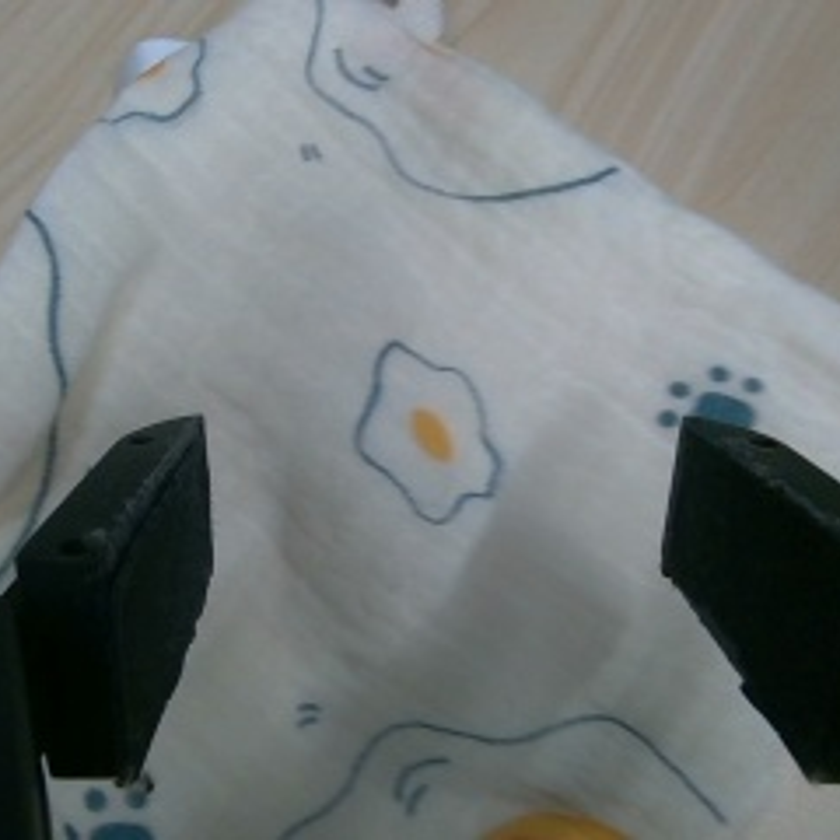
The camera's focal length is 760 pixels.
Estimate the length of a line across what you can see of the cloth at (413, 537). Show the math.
Physical size ~ 15.4 cm
Edge pixels: (8, 248), (766, 790)
Size in pixels = sqrt((766 - 8)**2 + (790 - 248)**2) = 932 px
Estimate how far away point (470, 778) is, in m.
0.124
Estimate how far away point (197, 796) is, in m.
0.123
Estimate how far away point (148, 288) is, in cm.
13.3
